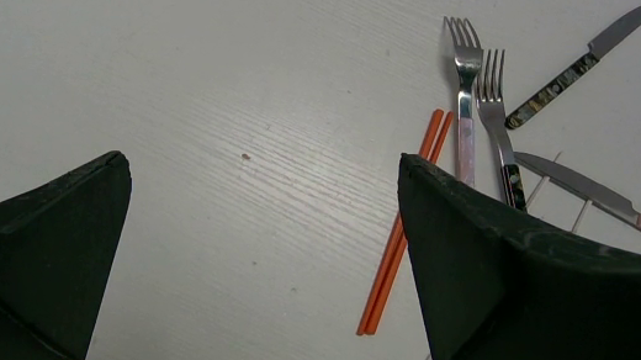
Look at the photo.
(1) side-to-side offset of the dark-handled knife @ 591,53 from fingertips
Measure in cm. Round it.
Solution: Right by 29 centimeters.
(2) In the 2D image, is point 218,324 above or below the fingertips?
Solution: Below.
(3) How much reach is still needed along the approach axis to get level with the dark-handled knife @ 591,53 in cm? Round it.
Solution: 24 centimeters.
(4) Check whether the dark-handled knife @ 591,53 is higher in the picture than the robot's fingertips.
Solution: Yes.
